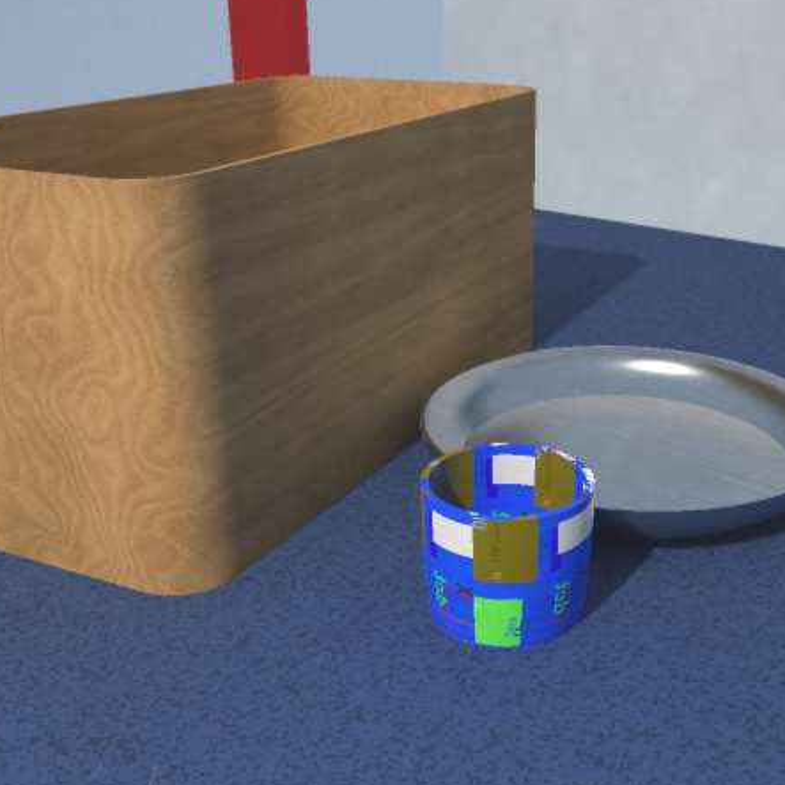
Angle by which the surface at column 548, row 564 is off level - 89°
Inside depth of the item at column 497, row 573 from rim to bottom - 0.04 m
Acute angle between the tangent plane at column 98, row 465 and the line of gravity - 0°
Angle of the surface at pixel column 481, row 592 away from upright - 3°
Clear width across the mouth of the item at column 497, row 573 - 0.04 m
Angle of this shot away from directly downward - 69°
